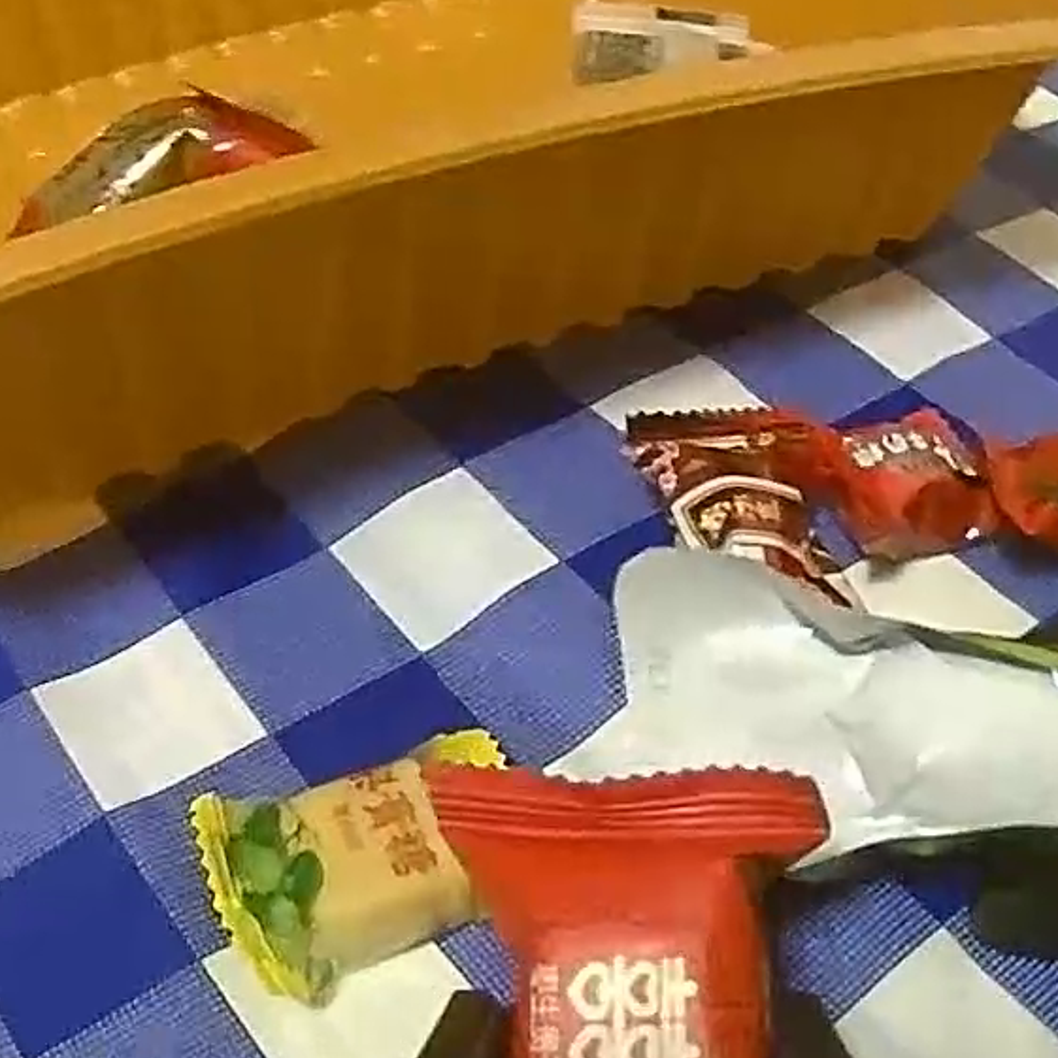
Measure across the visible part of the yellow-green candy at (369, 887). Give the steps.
True size ≈ 2.4 cm
Edges: (343, 779), (387, 957)
Size in the image = √((387 − 343)² + (957 − 779)²) = 183 px
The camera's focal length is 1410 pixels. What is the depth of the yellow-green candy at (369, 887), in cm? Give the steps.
Depth = focal length × true size ÷ size in the image = 1410 × 2.4 ÷ 183 = 18.5 cm
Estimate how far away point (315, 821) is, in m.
0.179
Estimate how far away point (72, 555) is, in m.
0.220
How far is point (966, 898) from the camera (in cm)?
19.0
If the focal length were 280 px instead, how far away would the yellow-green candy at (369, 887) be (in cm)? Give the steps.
Depth = focal length × true size ÷ size in the image = 280 × 2.4 ÷ 183 = 3.7 cm
